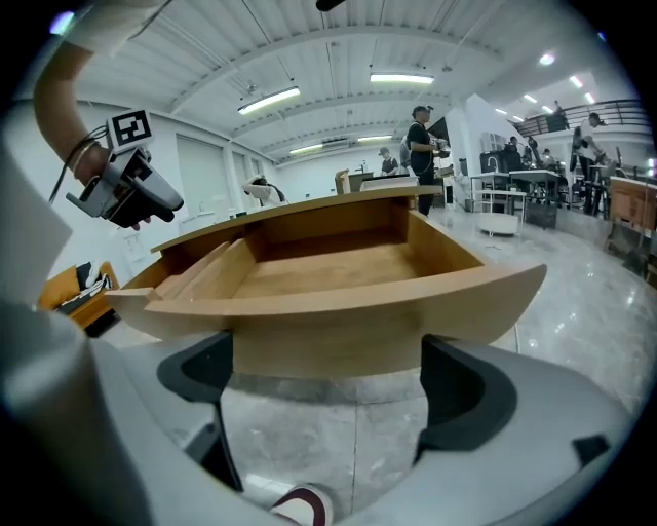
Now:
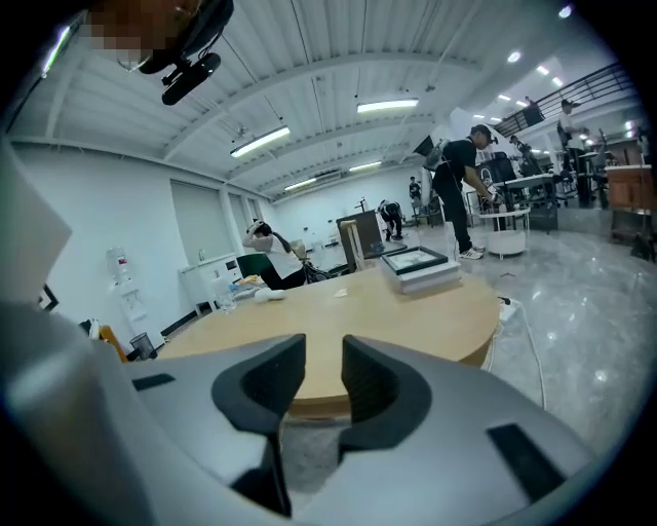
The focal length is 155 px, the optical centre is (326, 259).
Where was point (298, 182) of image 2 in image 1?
[304, 146]
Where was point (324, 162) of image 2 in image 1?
[333, 129]
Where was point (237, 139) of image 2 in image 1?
[246, 96]
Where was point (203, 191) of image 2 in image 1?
[208, 147]
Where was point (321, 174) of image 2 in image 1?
[329, 140]
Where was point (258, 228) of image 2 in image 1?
[257, 180]
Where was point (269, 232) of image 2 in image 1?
[268, 185]
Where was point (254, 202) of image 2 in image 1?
[257, 163]
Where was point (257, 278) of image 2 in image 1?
hidden
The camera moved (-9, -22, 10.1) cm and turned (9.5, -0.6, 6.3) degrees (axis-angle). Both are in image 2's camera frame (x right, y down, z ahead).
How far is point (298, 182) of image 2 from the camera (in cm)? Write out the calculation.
In image 1: (304, 146)
Lens distortion: too large to triangulate
Depth: about 477.1 cm
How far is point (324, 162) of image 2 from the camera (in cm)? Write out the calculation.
In image 1: (333, 129)
Lens distortion: too large to triangulate
Depth: about 456.2 cm
